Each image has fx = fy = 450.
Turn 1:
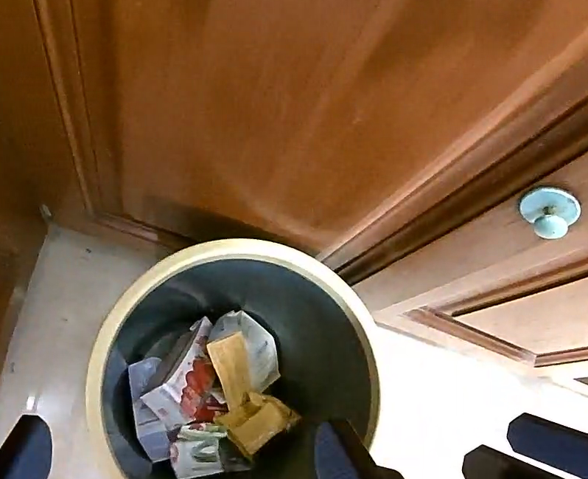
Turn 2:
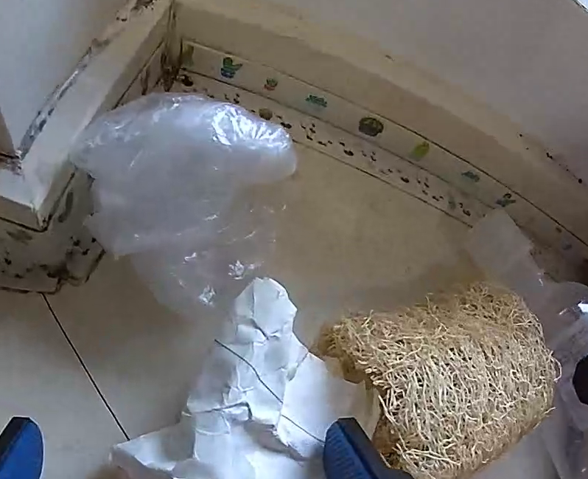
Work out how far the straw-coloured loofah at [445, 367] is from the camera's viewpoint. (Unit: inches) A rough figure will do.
5 inches
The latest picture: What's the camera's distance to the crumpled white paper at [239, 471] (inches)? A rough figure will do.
4 inches
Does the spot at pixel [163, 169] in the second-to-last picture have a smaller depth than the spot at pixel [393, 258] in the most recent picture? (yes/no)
no
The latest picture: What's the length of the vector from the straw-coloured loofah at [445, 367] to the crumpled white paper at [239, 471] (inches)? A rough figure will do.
3 inches
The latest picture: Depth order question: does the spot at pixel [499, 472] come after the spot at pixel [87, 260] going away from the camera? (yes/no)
yes
